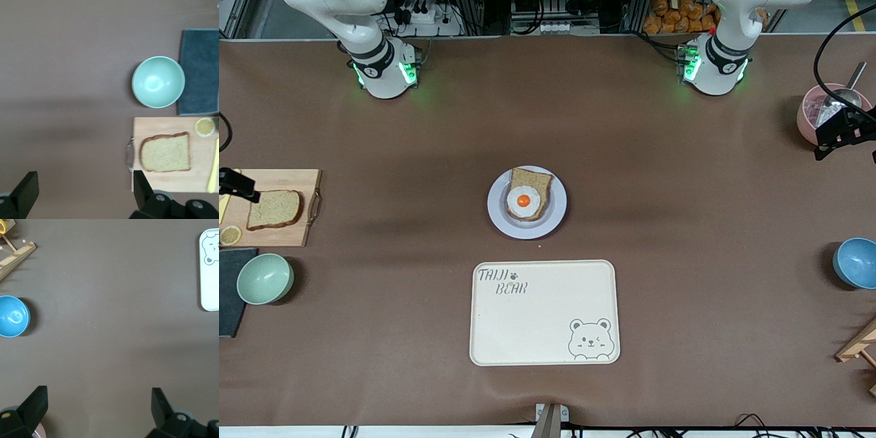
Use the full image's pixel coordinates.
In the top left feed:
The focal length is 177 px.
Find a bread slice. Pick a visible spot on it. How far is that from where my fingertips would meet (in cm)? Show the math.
Where the fingertips would meet: at (86, 174), depth ≈ 16.4 cm
Bread slice: at (165, 152), depth ≈ 52.4 cm
Ahead = object depth − fingertip depth = 52.4 − 16.4 = 36.0 cm
Right of the fingertips ≈ 21.2 cm
Down from the fingertips ≈ 6.7 cm
Total distance = √(ahead² + right² + down²) = √(36.0² + 21.2² + 6.7²) = 42.3 cm
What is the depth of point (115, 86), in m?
0.51
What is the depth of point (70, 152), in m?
0.54
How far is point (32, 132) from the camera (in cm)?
53.8
